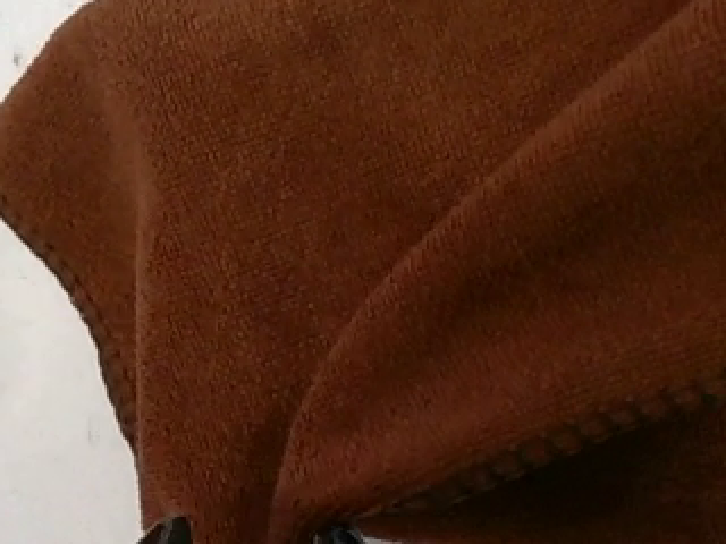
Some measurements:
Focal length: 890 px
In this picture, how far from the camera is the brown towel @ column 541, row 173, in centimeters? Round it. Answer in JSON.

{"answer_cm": 13}

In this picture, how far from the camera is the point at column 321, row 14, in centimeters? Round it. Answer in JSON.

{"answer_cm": 16}

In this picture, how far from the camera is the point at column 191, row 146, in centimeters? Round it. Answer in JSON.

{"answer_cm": 16}

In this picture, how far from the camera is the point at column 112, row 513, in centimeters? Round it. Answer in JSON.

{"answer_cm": 22}

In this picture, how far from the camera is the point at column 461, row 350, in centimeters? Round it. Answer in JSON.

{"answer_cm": 14}

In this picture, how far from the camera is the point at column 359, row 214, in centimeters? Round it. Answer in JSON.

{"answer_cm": 15}

